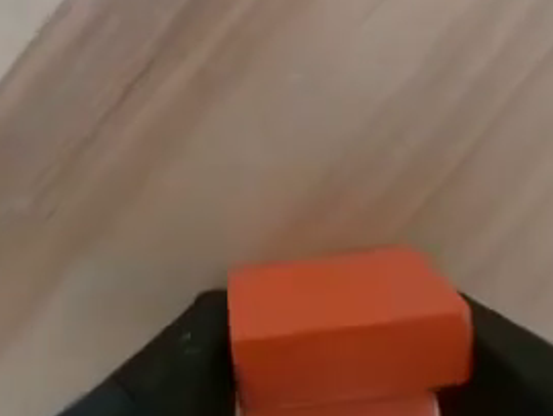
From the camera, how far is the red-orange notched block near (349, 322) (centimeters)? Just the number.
8.0
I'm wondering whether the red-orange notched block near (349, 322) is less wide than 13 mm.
No.
